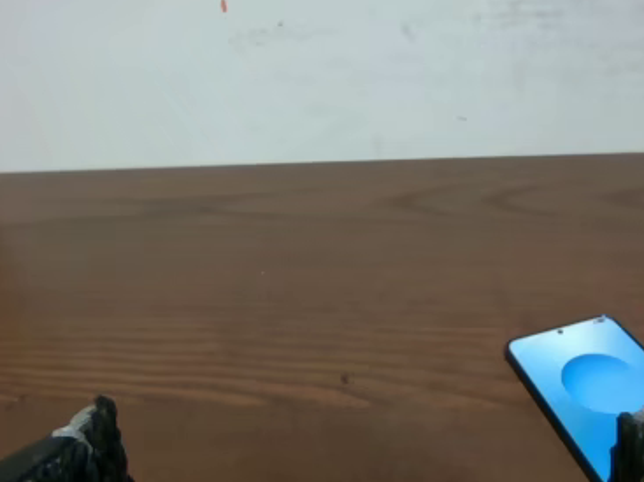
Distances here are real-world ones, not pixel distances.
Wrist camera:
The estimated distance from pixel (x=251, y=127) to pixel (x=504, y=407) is 41.9 cm.
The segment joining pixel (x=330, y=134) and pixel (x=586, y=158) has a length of 26.7 cm.
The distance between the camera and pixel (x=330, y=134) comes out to 60.9 cm.
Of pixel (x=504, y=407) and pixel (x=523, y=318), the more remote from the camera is pixel (x=523, y=318).
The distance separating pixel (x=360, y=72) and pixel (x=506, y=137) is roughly 16.4 cm.
